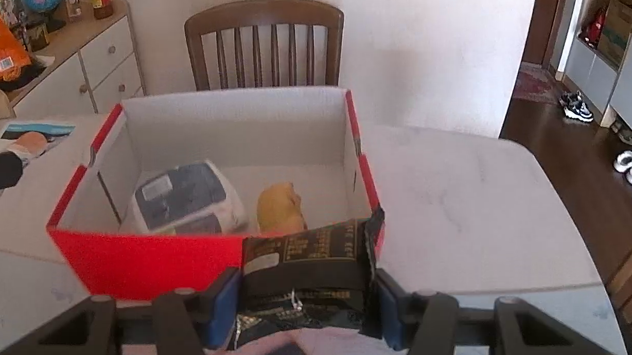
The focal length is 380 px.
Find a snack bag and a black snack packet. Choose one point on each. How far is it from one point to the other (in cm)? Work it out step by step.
Snack bag: at (5, 56), depth: about 59.4 cm
Black snack packet: at (311, 279), depth: about 12.5 cm
Difference across the image: about 71.7 cm
Depth difference = 59.4 - 12.5 = 46.9 cm
Distance = sqrt(difference across the image^2 + depth difference^2) = sqrt(71.7^2 + 46.9^2) = 85.7 cm
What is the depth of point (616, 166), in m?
1.661
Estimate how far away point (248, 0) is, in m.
1.000
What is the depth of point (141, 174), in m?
0.480
